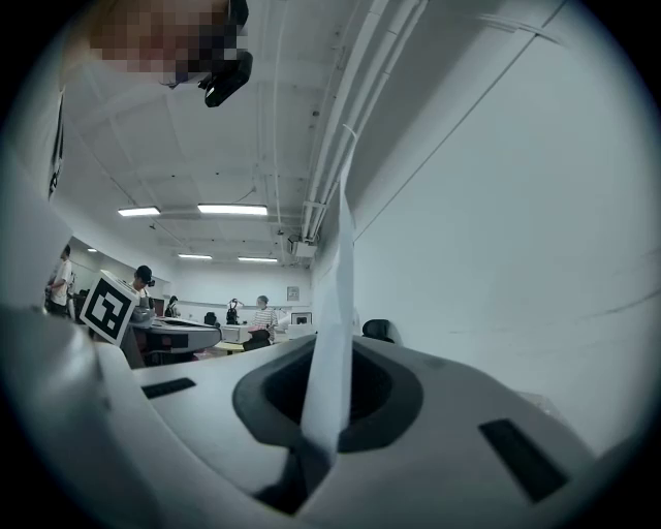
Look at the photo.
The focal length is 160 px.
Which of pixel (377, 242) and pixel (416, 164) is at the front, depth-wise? pixel (416, 164)
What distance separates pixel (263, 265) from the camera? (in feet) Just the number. 19.5
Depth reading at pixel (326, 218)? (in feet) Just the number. 11.8
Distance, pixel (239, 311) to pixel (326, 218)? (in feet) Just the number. 15.7
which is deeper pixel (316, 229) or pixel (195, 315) pixel (195, 315)
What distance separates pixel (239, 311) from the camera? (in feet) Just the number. 17.3
